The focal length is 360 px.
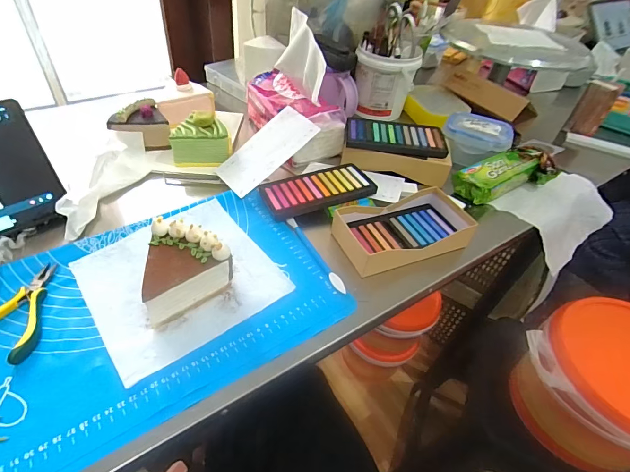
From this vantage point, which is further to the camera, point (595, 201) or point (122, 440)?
point (595, 201)

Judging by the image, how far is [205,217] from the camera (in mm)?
470

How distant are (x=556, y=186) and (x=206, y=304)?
557 millimetres

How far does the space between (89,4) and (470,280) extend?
6.413 feet

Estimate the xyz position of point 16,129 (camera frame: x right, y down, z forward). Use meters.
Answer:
(-0.371, -0.133, 0.418)

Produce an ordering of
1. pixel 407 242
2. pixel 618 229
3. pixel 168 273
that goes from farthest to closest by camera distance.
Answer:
pixel 618 229 → pixel 407 242 → pixel 168 273

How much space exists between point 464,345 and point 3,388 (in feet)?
2.993

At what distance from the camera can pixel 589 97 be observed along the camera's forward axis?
2.386 feet

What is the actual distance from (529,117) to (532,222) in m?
0.297

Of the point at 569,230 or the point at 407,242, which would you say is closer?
the point at 407,242

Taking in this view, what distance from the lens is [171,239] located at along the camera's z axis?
37.1 cm

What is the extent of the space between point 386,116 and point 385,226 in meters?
0.345

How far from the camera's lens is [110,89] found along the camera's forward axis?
1.767m

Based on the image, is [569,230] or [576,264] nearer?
[569,230]

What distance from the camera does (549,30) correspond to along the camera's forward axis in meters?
0.880

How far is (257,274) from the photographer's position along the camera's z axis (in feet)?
1.385

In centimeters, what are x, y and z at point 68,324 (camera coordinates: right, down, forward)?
(-25.4, 9.2, 34.9)

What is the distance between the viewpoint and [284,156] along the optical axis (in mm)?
526

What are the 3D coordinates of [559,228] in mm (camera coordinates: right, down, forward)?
(370, -12, 575)

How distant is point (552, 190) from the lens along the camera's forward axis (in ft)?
1.928

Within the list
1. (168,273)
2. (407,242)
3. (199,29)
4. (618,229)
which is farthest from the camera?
(618,229)

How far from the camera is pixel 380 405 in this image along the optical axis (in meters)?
1.052

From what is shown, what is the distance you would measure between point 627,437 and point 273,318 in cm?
47.6
